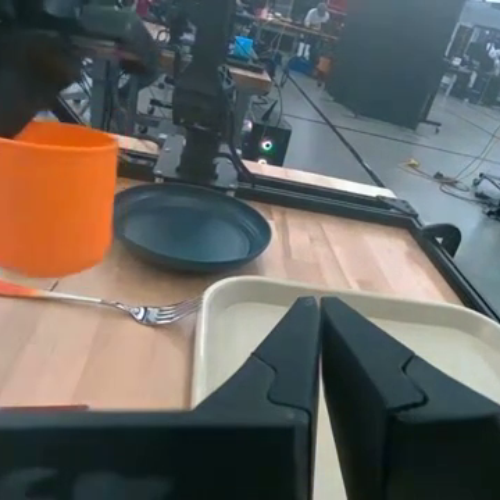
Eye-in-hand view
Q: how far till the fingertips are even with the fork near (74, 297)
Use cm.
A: 27.5cm or so.
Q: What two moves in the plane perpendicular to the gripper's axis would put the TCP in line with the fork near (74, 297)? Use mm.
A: Move the gripper 201mm left and 134mm down.
